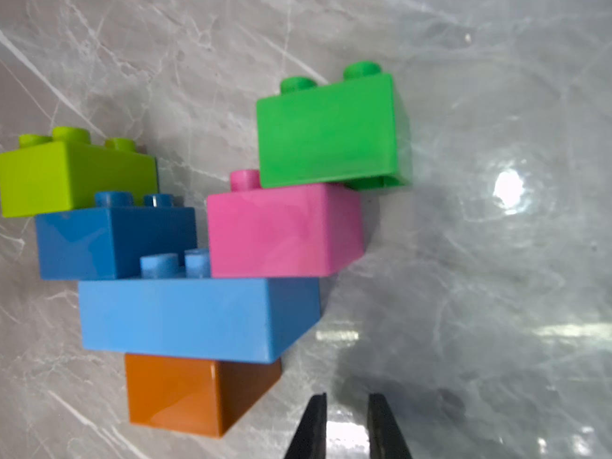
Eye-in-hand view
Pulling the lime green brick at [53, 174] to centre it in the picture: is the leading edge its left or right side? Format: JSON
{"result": "right"}

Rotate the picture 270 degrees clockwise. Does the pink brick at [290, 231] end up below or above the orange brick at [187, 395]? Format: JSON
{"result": "above"}

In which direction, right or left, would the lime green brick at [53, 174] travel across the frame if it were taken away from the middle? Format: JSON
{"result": "left"}

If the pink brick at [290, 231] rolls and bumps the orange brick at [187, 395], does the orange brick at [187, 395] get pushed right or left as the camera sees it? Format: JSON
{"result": "left"}

